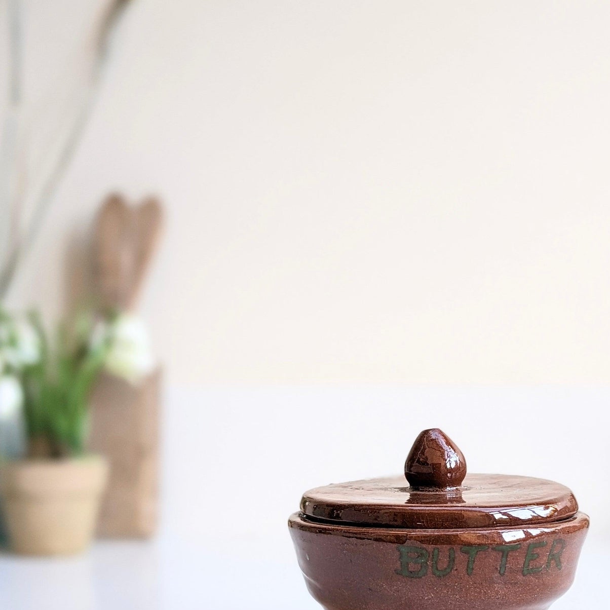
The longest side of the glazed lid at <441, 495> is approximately 0.124 m.
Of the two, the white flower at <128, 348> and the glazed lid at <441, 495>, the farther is the white flower.
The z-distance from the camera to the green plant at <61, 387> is 1.007 m.
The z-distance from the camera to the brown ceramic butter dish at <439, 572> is 0.636 m.
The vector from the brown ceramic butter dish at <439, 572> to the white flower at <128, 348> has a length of 0.430 m.
